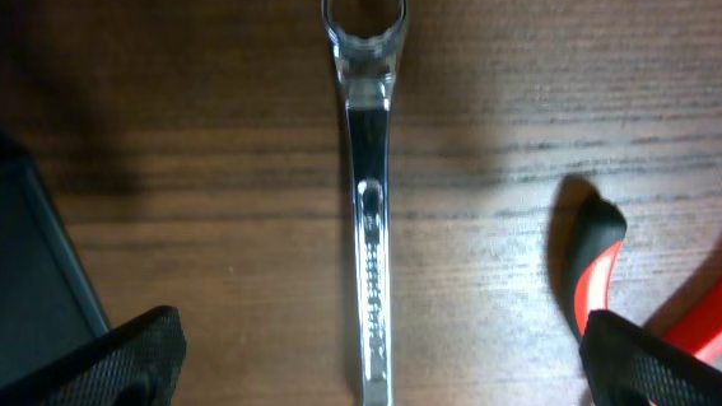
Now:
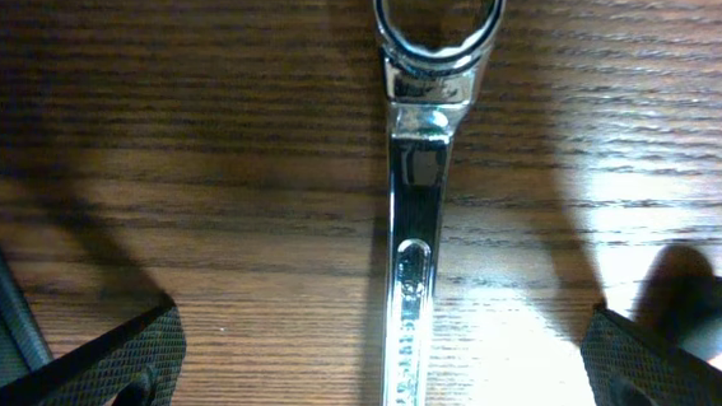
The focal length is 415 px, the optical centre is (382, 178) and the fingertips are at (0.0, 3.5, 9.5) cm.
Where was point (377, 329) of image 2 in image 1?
[351, 261]
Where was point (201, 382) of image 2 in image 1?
[219, 318]
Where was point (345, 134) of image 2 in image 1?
[315, 106]
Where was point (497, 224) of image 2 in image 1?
[434, 169]
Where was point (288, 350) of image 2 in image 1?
[284, 284]
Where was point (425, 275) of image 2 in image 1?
[381, 215]
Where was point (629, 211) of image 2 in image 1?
[531, 153]
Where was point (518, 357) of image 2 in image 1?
[464, 277]
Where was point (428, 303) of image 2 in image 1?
[386, 238]
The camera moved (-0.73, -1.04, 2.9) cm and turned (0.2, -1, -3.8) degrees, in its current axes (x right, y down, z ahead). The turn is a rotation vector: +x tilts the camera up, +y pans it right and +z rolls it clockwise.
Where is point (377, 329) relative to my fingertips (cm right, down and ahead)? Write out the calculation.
In image 1: (351, 261)
Lens distortion: small
Without the rotation = (351, 261) rotated by (-0.2, 1, 3.8) degrees = (353, 260)
Shift in y = 260 - 329 = -69 px
Pixels from centre = 260 - 178 = 82 px
Depth = (focal length * move down - pixels from centre * move ahead) / shift = (415 * (-1.04) - 82 * 2.9) / (-69) = (-431.6 - 237.8) / (-69) = -669.4 / (-69) = 9.7 cm
Right of the camera = (x - centre x) * depth / focal length = (377 - 382) * 9.7 / 415 = -0.1 cm
Down from the camera = (y - centre y) * depth / focal length = (329 - 178) * 9.7 / 415 = 3.5 cm
Offset = (right, down, depth) - fingertips = (-0.1, 3.5, 9.7) - (0.0, 3.5, 9.5) = (-0.1, 0.0, 0.2) cm
Is that point where the fingertips would close? yes
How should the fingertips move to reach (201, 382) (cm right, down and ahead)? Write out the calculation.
In image 1: (219, 318)
Lens distortion: small
Without the rotation = (219, 318) rotated by (-0.2, 1, 3.8) degrees = (218, 308)
Shift in y = 308 - 382 = -74 px
Pixels from centre = 308 - 178 = 130 px
Depth = (focal length * move down - pixels from centre * move ahead) / shift = (415 * (-1.04) - 130 * 2.9) / (-74) = (-431.6 - 377) / (-74) = -808.6 / (-74) = 10.9 cm
Right of the camera = (x - centre x) * depth / focal length = (201 - 382) * 10.9 / 415 = -4.8 cm
Down from the camera = (y - centre y) * depth / focal length = (382 - 178) * 10.9 / 415 = 5.4 cm
Offset = (right, down, depth) - fingertips = (-4.8, 5.4, 10.9) - (0.0, 3.5, 9.5) = (-4.8, 1.9, 1.4) cm
Is that point where the fingertips would close? no
